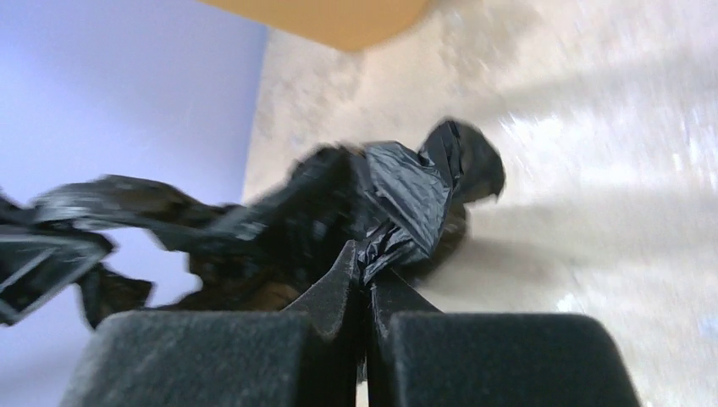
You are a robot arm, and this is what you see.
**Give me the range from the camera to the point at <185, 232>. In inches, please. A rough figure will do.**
9in.

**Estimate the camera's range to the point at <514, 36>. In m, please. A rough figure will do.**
0.29m.

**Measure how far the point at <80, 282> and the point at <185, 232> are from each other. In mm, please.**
103mm.

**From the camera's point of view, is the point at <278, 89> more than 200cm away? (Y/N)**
N.

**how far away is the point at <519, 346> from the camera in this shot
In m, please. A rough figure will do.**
0.03m.

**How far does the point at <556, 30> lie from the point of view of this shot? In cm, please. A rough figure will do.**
26cm.

